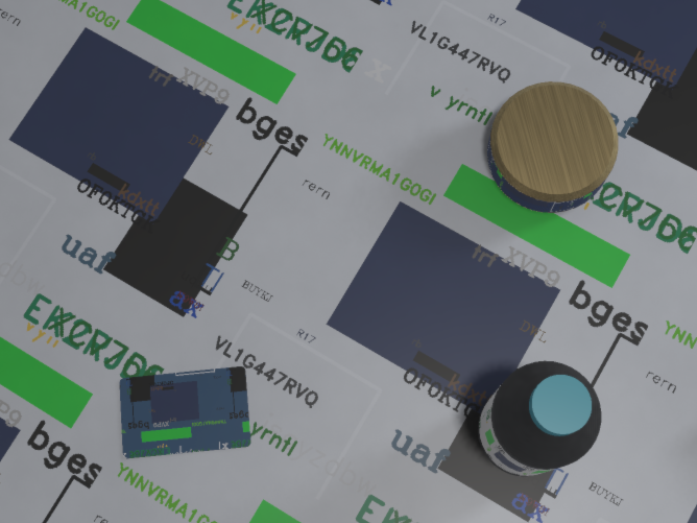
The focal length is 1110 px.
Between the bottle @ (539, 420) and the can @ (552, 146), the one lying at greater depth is the can.
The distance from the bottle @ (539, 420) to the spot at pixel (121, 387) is 0.312 m.
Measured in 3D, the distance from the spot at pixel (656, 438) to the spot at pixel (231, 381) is 0.283 m.
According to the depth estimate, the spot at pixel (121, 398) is 0.746 m from the camera.
